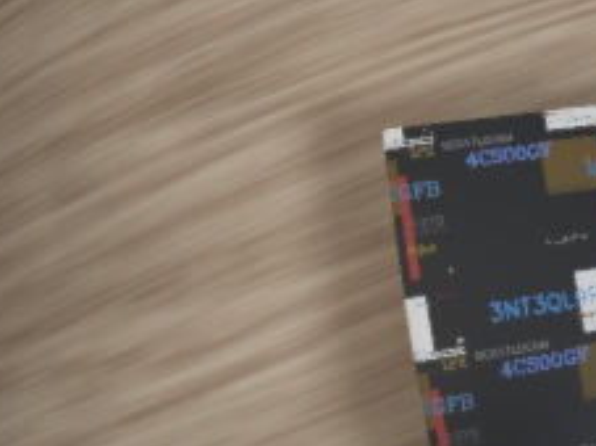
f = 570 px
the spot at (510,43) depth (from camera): 19 cm
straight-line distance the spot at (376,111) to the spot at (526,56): 6 cm
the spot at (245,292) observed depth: 19 cm
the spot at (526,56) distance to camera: 19 cm
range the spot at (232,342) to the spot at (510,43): 14 cm
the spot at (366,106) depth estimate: 20 cm
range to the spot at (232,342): 19 cm
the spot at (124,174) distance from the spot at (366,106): 9 cm
